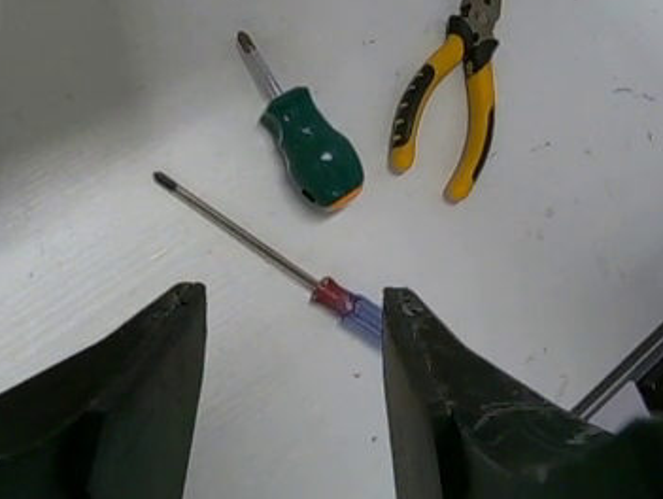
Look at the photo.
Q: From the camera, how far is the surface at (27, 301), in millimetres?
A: 323 millimeters
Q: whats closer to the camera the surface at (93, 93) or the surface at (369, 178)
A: The surface at (93, 93)
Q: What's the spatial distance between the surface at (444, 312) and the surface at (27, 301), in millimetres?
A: 217 millimeters
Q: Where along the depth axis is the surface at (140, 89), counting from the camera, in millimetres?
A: 347 millimeters
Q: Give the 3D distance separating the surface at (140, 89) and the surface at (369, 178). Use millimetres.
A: 127 millimeters
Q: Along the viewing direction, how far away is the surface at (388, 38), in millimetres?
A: 405 millimeters
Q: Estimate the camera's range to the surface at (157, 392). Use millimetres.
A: 118 millimeters
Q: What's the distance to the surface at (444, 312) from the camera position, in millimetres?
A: 415 millimeters
